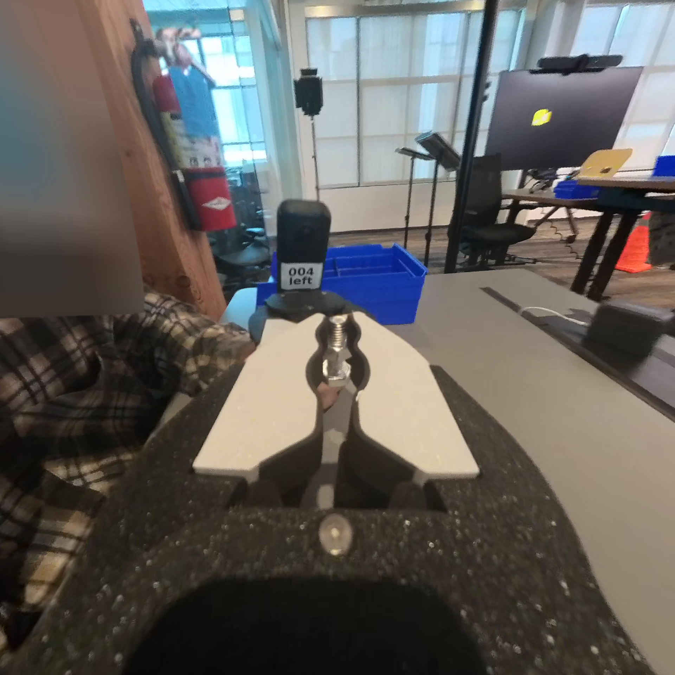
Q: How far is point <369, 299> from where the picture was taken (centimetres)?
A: Somewhere near 48.5 centimetres.
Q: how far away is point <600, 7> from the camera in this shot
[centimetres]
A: It's 391.5 centimetres away.
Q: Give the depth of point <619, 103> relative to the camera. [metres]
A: 3.364 metres from the camera.
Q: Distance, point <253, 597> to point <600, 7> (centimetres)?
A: 703.8 centimetres or so.
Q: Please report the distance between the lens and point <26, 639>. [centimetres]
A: The depth is 19.5 centimetres.
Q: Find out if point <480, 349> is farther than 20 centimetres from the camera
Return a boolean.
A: True
